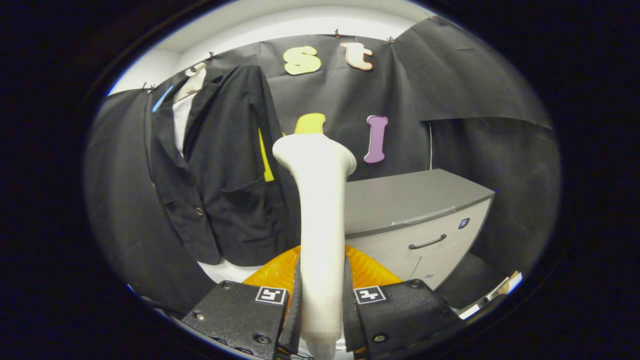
Query: How far does the camera sit from the grey cabinet at pixel (415, 215)?
(1) 18.8 cm (2) 30.0 cm
Result: (2)
Query: How far back from the lens is the dark jacket at pixel (220, 189)?
(1) 30.0 cm (2) 143.9 cm (3) 65.8 cm (4) 315.0 cm
Result: (1)
Query: which is deeper the spot at pixel (400, 120) or the spot at pixel (392, 243)
(1) the spot at pixel (392, 243) (2) the spot at pixel (400, 120)
Result: (2)
Query: From the camera's point of view, is the spot at pixel (210, 93) or the spot at pixel (450, 182) farther away?
(1) the spot at pixel (450, 182) (2) the spot at pixel (210, 93)
Result: (1)
Query: How far is the spot at pixel (392, 243) to the grey cabinet at pixel (415, 215)?
(1) 4.2 cm (2) 8.9 cm
Result: (2)
Query: What distance is the spot at pixel (233, 270) from the camera at?
(1) 67.2 cm (2) 47.0 cm (3) 32.9 cm
Result: (3)
